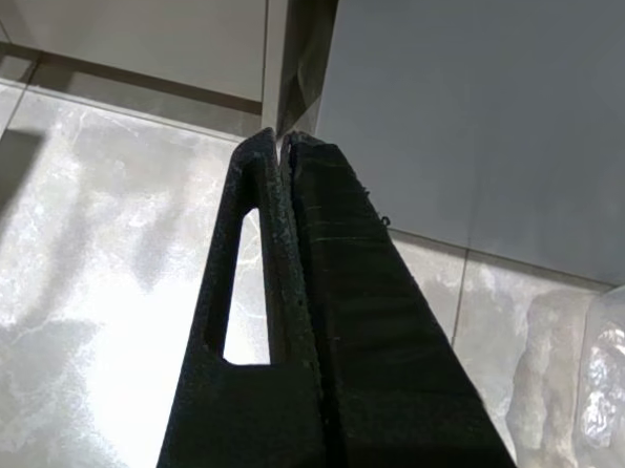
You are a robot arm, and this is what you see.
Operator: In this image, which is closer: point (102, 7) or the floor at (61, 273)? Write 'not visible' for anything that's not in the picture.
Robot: Point (102, 7)
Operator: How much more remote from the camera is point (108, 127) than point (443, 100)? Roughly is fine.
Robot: Approx. 30 centimetres
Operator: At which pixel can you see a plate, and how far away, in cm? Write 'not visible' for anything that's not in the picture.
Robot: not visible
